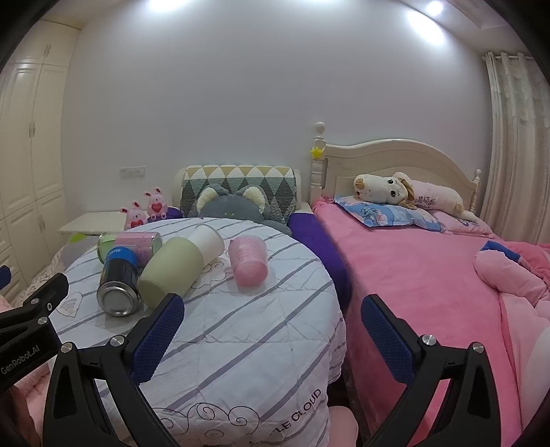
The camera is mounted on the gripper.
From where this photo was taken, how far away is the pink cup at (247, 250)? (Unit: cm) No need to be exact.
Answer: Roughly 33 centimetres.
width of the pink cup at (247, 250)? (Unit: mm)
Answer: Around 59 millimetres, I'd say.
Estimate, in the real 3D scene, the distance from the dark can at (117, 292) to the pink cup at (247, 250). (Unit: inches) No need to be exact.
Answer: Looks like 8 inches.
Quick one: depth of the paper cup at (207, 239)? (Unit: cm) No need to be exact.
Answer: The camera is 35 centimetres from the paper cup at (207, 239).
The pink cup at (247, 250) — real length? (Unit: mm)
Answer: 83 millimetres, roughly.
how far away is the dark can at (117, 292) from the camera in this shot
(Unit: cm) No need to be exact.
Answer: Its depth is about 22 centimetres.
